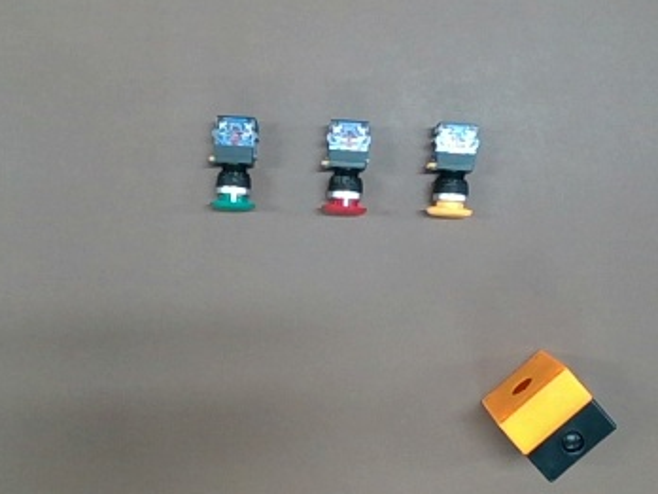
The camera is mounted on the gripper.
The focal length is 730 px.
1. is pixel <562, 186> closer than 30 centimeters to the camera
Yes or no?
No.
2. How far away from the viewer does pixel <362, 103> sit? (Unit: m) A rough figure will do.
0.64 meters.
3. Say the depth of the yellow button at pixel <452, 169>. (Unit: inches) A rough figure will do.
25 inches.
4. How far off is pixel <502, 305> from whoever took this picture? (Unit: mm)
653 millimeters.
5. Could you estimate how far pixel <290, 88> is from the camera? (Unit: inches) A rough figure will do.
25 inches.
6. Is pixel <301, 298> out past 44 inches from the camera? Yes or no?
No.
